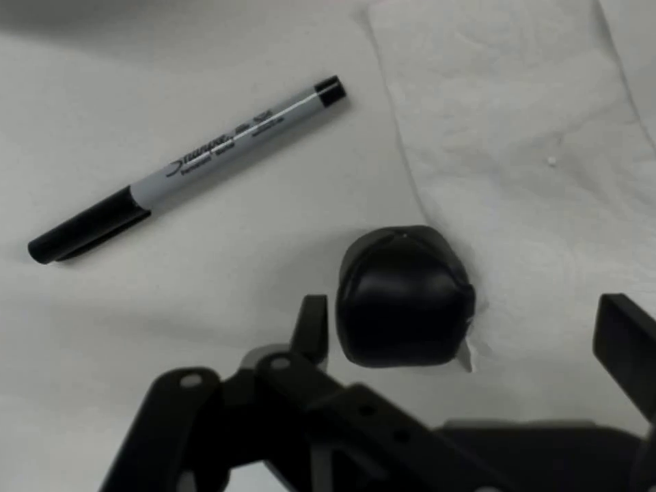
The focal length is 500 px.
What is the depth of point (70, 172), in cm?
19.3
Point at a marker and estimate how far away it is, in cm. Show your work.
Pixel: (122, 210)
Edge pixels: (36, 259), (342, 86)
Apparent size = sqrt((342 - 36)^2 + (259 - 86)^2) = 352 px
True size: about 13.9 cm
Distance from the camera = focal length * true size / apparent size = 500 * 13.9 / 352 = 19.7 cm
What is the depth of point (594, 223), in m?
0.218
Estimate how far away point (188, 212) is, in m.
0.202
